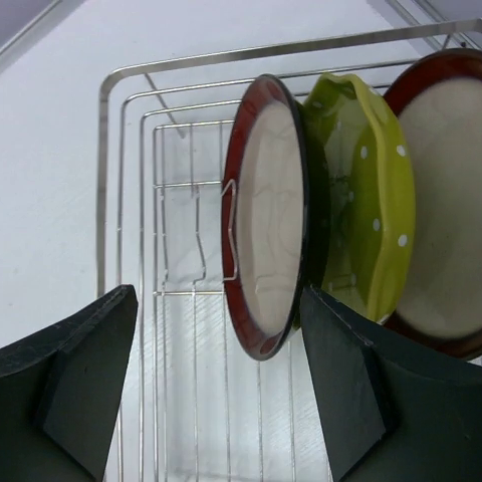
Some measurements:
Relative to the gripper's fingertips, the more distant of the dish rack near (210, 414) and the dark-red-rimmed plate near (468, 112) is the dish rack.
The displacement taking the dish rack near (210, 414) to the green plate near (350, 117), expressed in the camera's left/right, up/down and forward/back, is 3.6 inches right, 9.9 inches up and 5.4 inches back.
